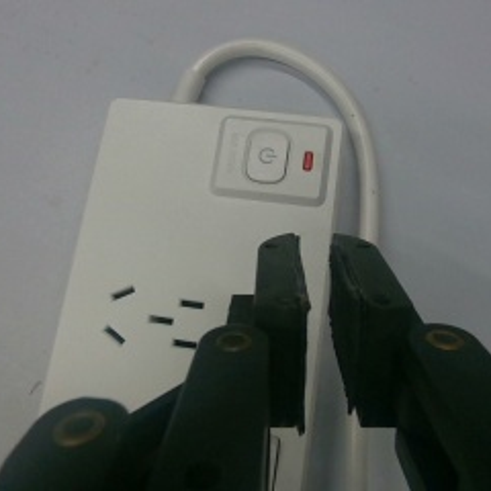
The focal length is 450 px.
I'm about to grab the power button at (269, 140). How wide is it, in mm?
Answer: I'd estimate 14 mm.
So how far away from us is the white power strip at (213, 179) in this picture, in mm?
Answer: I'd say 150 mm.
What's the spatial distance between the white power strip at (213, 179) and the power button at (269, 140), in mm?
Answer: I'd say 23 mm.
